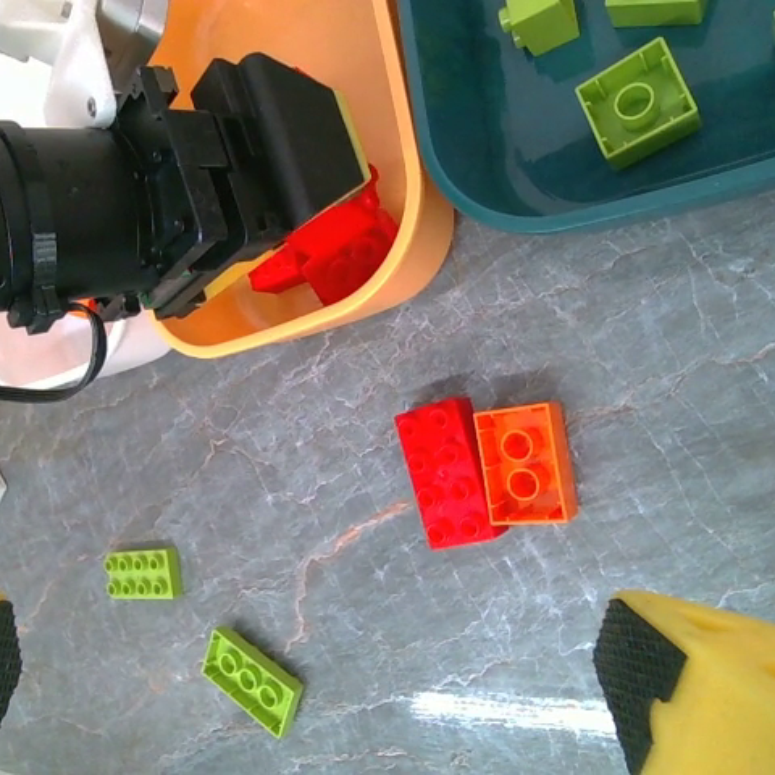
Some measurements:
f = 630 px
Operator: In a y-up frame laid over the photo, is the y component of the offset vector from the small green brick at (238, 669) toward the orange brick at (525, 448) positive or negative?
Robot: positive
Operator: If you swept your gaze across the photo from one side edge to the other, which edge, right or left, should you start from to reach the orange brick at (525, 448) as late as possible?
Robot: left
Operator: If motion from the small green brick at (238, 669)'s position to the orange brick at (525, 448)'s position continued one more equal step, would it end up to the right or left of the orange brick at (525, 448)?
Robot: right
